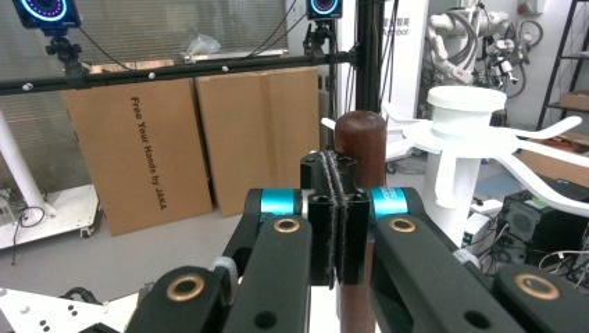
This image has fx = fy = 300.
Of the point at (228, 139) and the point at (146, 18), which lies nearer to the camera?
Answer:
point at (228, 139)
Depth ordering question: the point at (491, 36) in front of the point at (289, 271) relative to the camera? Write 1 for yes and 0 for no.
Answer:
0
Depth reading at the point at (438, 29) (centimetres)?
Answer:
246
